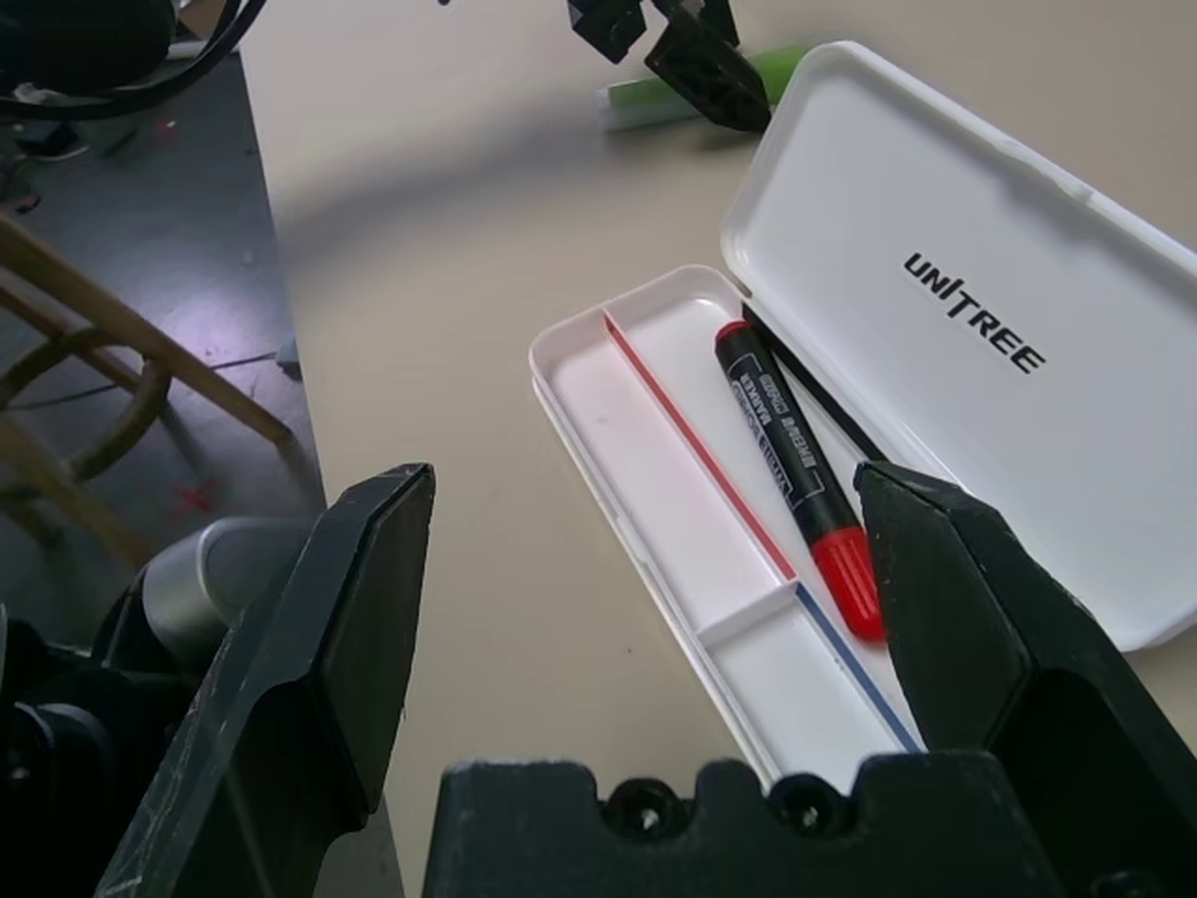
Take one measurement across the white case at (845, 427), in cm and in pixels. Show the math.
Physical span ~ 16.2 cm
Edge pixels: (629, 552), (1169, 241)
Apparent span = sqrt((1169 - 629)**2 + (552 - 241)**2) = 623 px
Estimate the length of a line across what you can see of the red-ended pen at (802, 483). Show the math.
Physical span ~ 1.6 cm
Edge pixels: (783, 493), (829, 470)
Apparent span = sqrt((829 - 783)**2 + (493 - 470)**2) = 51 px
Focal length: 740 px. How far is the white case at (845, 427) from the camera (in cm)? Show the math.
Distance = focal length * physical span / apparent span = 740 * 16.2 / 623 = 19.2 cm
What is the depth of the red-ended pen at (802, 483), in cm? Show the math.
Distance = focal length * physical span / apparent span = 740 * 1.6 / 51 = 23.2 cm
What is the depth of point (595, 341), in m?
0.293
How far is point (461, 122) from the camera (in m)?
0.403
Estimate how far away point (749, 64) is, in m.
0.336
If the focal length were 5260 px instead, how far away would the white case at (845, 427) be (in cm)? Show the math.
Distance = focal length * physical span / apparent span = 5260 * 16.2 / 623 = 136.8 cm
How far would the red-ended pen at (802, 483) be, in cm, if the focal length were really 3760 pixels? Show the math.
Distance = focal length * physical span / apparent span = 3760 * 1.6 / 51 = 118.0 cm
